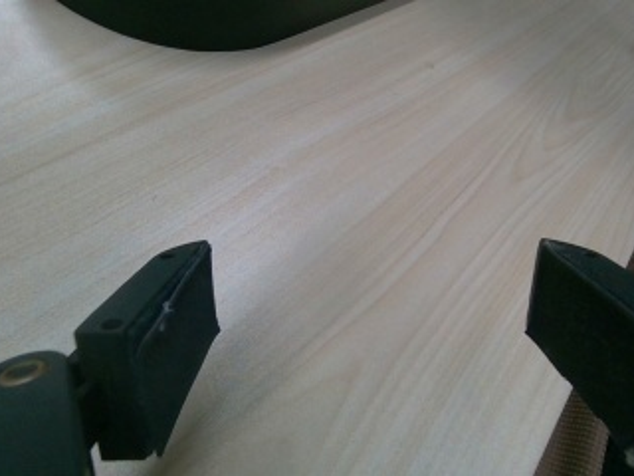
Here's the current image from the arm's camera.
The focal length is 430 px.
Query: Which sits in front relative to the camera, the tray at <218, 24> or the surface at <549, 254>?
Result: The surface at <549, 254>.
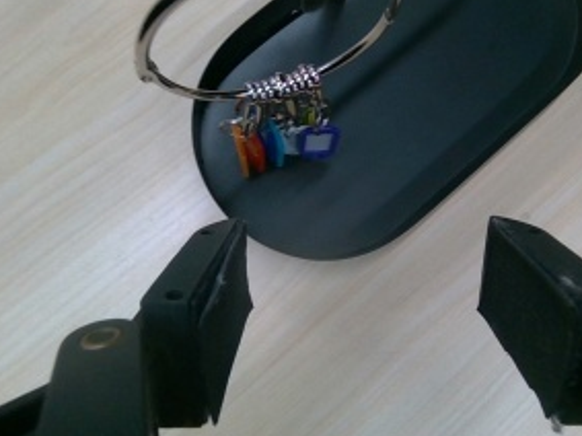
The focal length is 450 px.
Query: Which sits in front relative to the camera, the surface at <562, 360> or the surface at <414, 169>?
Result: The surface at <562, 360>.
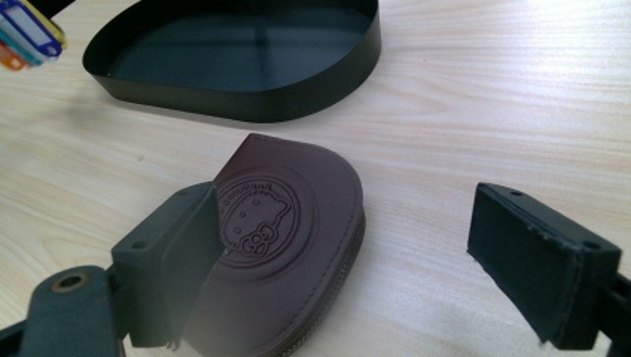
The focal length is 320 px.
Query: Which sits in front relative to the camera, the pouch at <290, 223> or the surface at <390, 69>?
Result: The pouch at <290, 223>.
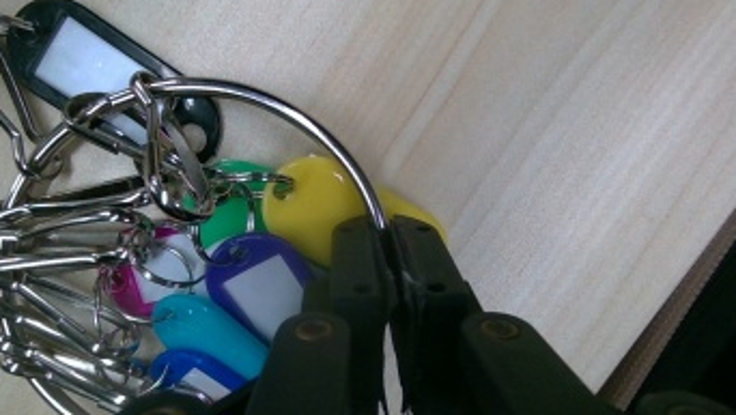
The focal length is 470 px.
Query: Which sits in front relative to the camera, the surface at <255, 218> or the surface at <560, 377>?
Result: The surface at <560, 377>.
